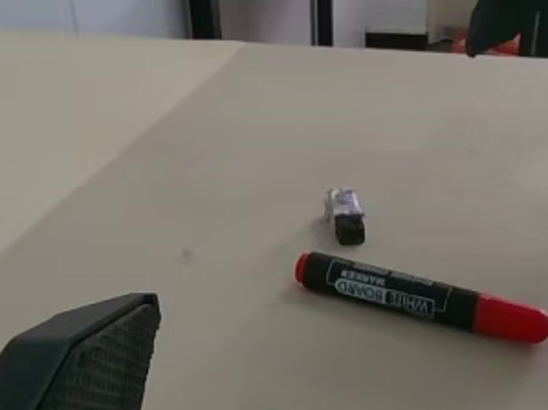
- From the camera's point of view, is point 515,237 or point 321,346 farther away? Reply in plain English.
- Point 515,237 is further away.
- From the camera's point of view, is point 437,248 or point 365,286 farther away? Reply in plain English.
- Point 437,248 is further away.
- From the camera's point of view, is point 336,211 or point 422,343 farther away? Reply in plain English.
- Point 336,211 is further away.
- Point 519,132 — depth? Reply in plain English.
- That's 0.531 m.
